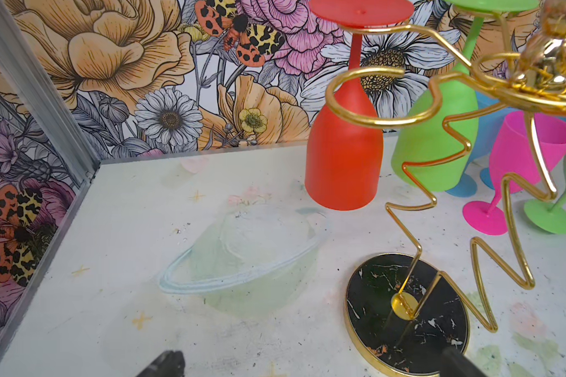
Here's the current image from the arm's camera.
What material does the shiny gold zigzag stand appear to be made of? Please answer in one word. Metal
Project the fingertip-to-point seen at column 241, row 254 vector onto the approach axis: how long is it (cm)? 29.6 cm
By how much, and which way, is the point seen at column 241, row 254 off to the side of the gripper (cm)? 10.3 cm to the left
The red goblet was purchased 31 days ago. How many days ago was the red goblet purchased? 31 days ago
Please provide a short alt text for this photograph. Colourful upside-down goblets and a gold wire stand on a painted white table.
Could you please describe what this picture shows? The picture shows a white surface decorated with a faint ringed planet, on which stand brightly coloured inverted goblets and a gold wire stand with a round black base, in front of a floral-patterned backdrop.
